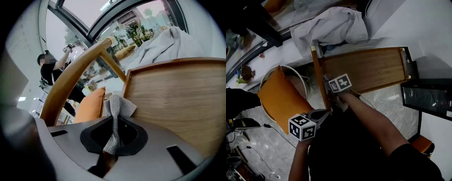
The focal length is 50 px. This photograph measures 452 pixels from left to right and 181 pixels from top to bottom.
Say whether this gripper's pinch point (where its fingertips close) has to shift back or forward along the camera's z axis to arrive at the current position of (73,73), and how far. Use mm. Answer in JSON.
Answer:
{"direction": "back", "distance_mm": 42}

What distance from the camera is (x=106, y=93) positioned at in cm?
57.6

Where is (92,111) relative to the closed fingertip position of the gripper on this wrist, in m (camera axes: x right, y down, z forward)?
(-0.167, 0.109, 0.265)

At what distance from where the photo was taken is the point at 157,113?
76 millimetres

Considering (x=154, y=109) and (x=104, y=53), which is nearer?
(x=154, y=109)

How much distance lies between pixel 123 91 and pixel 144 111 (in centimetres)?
7.1

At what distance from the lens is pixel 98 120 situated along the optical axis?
0.076m

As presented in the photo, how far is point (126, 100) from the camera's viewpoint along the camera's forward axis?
0.369ft

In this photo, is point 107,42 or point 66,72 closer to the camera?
point 66,72

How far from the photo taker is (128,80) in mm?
156

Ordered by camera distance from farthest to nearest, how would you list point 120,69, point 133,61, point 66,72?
point 133,61, point 120,69, point 66,72

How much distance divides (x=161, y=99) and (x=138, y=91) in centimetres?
5.4

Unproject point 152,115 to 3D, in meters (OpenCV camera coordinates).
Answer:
(0.068, 0.047, 0.081)

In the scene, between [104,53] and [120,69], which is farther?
[120,69]

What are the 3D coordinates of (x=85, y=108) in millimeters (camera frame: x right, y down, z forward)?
(-268, 163, 428)

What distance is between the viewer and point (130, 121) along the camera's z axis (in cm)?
7.8

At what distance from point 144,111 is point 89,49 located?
16.3 cm

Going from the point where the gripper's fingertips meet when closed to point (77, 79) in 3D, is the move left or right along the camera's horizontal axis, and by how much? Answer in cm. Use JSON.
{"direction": "left", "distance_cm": 5.1}

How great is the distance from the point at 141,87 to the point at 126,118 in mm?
85

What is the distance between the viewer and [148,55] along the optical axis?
32.1 cm

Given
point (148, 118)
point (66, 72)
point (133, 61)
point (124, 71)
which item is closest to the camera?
point (66, 72)

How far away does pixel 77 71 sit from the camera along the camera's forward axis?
0.227 ft

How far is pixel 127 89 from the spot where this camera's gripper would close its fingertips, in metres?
0.078

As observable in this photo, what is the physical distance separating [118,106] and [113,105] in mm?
11

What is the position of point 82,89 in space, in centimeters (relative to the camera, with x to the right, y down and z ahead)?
(-125.2, -0.7, 185.4)

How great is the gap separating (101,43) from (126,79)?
0.120 metres

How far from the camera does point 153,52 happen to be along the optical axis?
0.945ft
